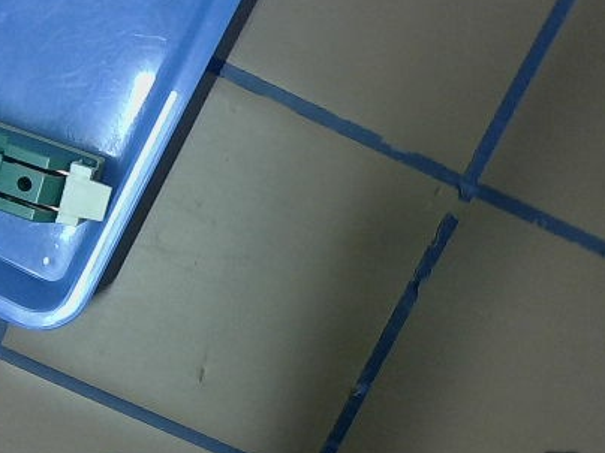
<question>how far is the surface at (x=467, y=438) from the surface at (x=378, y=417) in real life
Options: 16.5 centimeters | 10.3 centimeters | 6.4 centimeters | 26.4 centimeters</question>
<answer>6.4 centimeters</answer>
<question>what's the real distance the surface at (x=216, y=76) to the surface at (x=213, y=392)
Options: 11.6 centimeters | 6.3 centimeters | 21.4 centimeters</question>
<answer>21.4 centimeters</answer>
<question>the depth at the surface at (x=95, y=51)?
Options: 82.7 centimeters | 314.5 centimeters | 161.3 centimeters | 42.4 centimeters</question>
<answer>42.4 centimeters</answer>
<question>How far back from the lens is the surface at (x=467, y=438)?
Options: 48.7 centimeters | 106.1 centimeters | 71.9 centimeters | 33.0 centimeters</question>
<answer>48.7 centimeters</answer>
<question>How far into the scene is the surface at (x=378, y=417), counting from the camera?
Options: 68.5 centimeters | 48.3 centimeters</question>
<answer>48.3 centimeters</answer>
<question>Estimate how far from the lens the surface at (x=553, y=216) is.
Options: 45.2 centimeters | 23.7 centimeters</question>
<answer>45.2 centimeters</answer>
